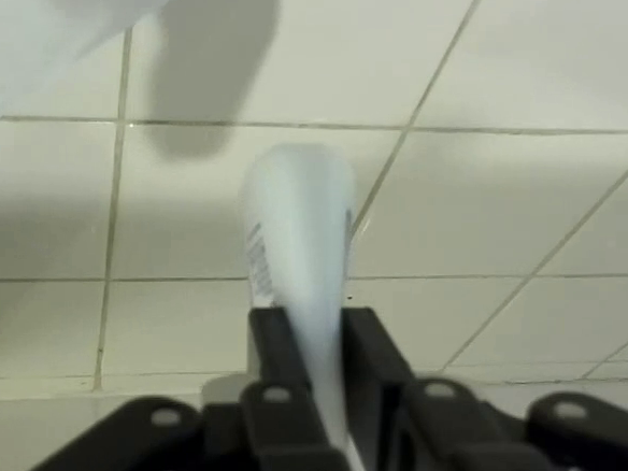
- depth check: the spot at (96, 187) vs the pale bottle at (308, 214), which is farther
a. the pale bottle at (308, 214)
b. the spot at (96, 187)
- b. the spot at (96, 187)
- Which is closer to the camera if you compare the spot at (318, 202) and the spot at (360, 25)?
a. the spot at (360, 25)
b. the spot at (318, 202)
- b. the spot at (318, 202)
- Where along the depth axis is the spot at (533, 145), counting from the camera?
a. 24 cm
b. 12 cm
c. 17 cm
d. 34 cm
- d. 34 cm
- How far into the scene is the spot at (95, 295), counting from the camera?
a. 75 cm
b. 38 cm
- b. 38 cm
